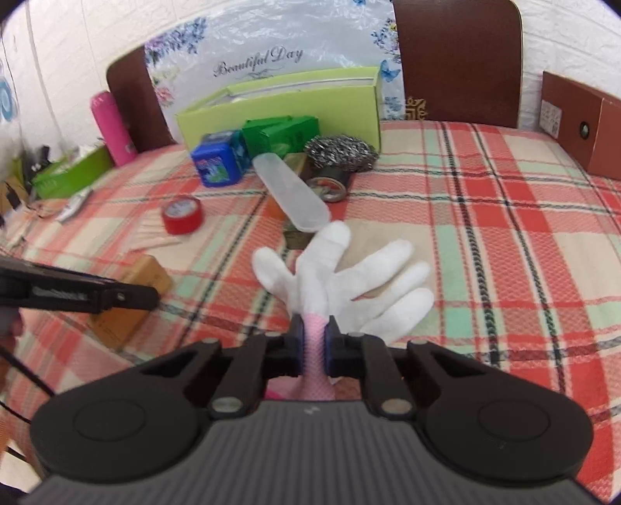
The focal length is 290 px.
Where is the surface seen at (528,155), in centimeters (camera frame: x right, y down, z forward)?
(28.9, -13.1, 28.9)

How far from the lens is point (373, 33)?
0.344 metres

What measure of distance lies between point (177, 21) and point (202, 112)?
297mm

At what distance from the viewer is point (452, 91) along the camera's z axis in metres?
0.373

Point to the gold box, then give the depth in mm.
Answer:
(144, 272), 200 mm

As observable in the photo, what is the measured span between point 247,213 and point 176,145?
400 mm

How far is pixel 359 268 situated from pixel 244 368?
133 millimetres

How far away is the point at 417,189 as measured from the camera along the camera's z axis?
277 mm

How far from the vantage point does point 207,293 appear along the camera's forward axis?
21.6 centimetres

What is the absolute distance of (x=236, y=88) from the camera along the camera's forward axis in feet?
1.487

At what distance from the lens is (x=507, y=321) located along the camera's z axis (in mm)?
154

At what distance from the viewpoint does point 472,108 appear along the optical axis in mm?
379

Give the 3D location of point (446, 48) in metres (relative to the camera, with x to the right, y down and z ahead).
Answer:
(0.209, -0.316, 0.327)

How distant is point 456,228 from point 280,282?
0.156 meters

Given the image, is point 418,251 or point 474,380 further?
point 418,251

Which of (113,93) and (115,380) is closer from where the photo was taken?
(115,380)

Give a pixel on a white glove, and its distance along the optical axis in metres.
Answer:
(349, 280), 0.186 metres

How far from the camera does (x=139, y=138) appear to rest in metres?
0.579

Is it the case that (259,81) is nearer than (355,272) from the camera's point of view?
No
